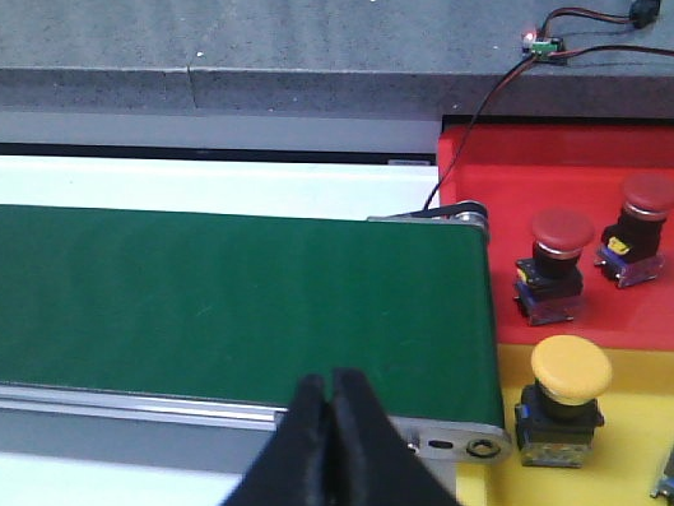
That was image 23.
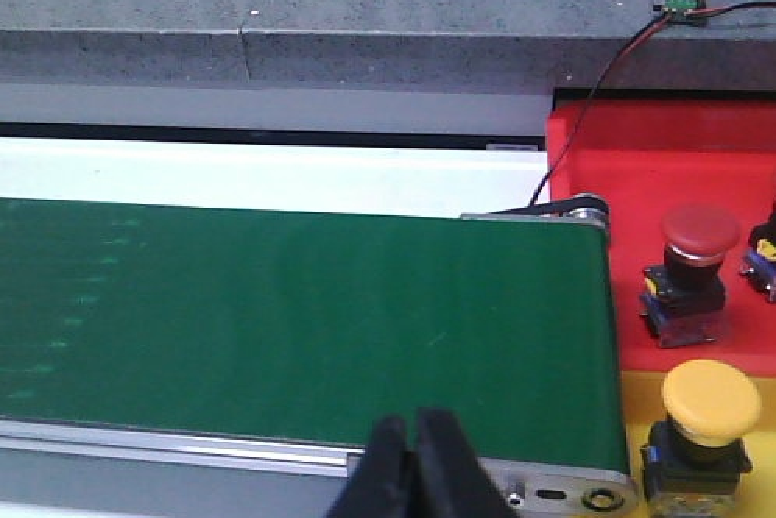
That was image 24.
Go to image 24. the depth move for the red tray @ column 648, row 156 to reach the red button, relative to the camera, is closer
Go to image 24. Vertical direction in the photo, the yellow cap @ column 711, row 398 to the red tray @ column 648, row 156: up.
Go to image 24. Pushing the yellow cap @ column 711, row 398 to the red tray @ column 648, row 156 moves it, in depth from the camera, farther
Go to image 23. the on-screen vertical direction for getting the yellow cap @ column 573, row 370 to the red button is up
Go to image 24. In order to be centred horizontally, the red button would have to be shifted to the left.
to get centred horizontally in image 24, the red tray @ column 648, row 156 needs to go left.
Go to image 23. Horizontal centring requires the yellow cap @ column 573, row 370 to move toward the left.
